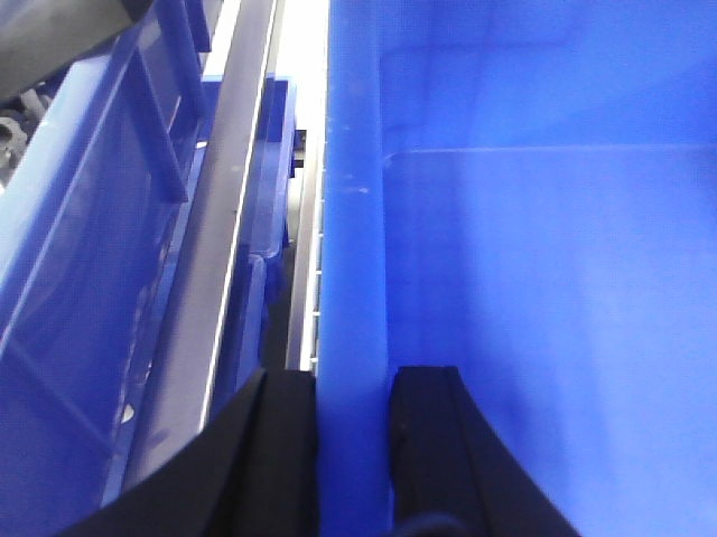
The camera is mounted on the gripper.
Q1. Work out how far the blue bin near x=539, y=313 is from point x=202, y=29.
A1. approx. 13.9 inches

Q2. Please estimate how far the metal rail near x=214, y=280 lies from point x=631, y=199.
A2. approx. 9.8 inches

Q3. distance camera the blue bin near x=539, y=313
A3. approx. 11.3 inches

